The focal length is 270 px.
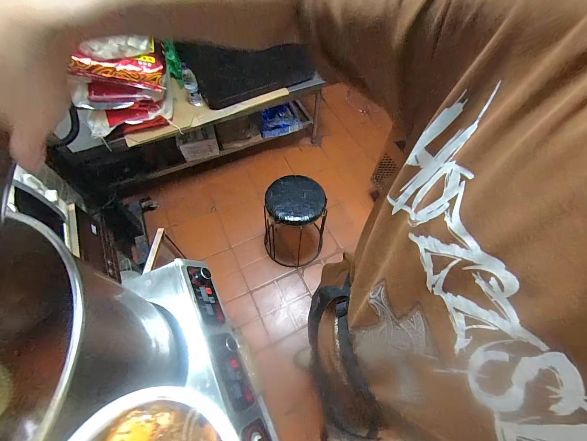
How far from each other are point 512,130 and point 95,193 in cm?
187.6

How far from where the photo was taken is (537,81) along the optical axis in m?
0.171

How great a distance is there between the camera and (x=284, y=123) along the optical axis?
1756mm

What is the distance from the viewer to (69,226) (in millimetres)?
855

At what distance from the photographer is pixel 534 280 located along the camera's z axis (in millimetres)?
169

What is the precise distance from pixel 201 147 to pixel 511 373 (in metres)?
1.756

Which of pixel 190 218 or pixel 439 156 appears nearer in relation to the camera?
pixel 439 156

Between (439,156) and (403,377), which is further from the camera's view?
(403,377)

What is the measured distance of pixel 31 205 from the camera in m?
0.762

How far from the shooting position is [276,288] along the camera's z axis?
4.863 feet

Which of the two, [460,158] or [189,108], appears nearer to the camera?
[460,158]

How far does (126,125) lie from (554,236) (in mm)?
1552

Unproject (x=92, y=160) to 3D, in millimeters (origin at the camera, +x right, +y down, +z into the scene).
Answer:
(-1121, -336, 1493)

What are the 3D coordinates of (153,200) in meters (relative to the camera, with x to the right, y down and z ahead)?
(-0.908, -0.131, 1.736)

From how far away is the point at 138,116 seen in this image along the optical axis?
127.8 cm

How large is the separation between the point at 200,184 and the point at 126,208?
0.467 m

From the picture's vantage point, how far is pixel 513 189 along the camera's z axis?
7.03 inches

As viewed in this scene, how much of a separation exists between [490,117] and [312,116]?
1753mm

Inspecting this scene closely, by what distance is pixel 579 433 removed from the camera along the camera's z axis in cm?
14.9

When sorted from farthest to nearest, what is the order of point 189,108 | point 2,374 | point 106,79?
point 189,108, point 106,79, point 2,374

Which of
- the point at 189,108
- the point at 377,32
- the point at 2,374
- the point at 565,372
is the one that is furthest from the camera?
the point at 189,108

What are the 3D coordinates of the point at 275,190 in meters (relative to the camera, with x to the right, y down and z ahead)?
(-0.083, -0.141, 1.255)

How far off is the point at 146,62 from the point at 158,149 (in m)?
0.572
